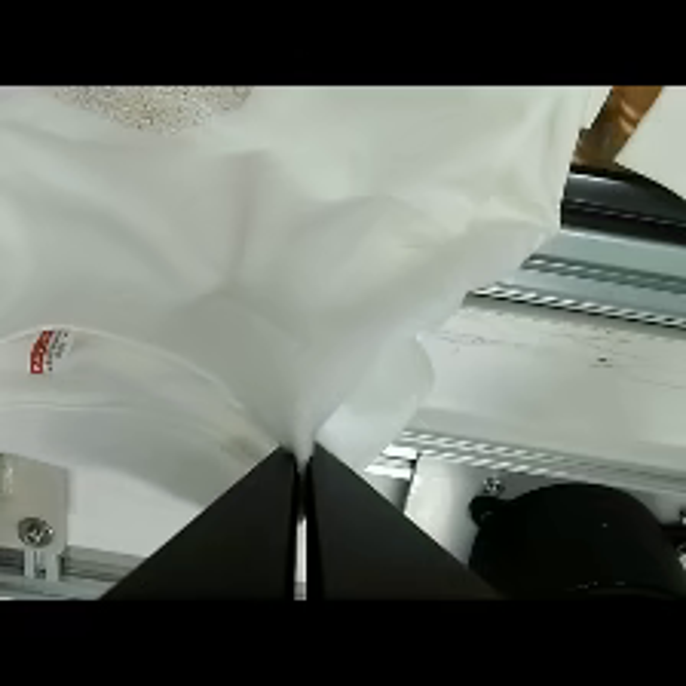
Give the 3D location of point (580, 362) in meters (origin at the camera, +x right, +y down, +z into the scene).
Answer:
(0.142, -0.008, 0.353)

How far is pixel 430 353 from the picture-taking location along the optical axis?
0.356 m

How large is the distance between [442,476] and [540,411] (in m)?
0.062

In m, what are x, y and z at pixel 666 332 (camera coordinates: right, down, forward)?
(0.179, -0.023, 0.343)

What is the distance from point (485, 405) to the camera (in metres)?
0.367

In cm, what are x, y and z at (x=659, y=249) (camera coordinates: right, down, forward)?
(16.7, -6.0, 32.5)

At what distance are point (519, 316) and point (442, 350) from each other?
0.040m

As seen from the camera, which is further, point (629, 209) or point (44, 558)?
point (44, 558)

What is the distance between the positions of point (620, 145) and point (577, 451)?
0.157 m

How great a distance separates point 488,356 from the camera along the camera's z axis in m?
0.355

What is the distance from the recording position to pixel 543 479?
37.7 centimetres

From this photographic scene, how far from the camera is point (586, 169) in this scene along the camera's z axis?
0.311 m

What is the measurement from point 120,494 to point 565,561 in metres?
0.243

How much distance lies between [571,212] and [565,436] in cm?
11.9

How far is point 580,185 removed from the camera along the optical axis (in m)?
0.315

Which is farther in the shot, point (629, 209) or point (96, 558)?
point (96, 558)

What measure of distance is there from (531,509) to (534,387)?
6.4 centimetres

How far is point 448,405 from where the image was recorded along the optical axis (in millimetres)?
368

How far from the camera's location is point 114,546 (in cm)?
43.1

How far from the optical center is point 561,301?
1.113ft
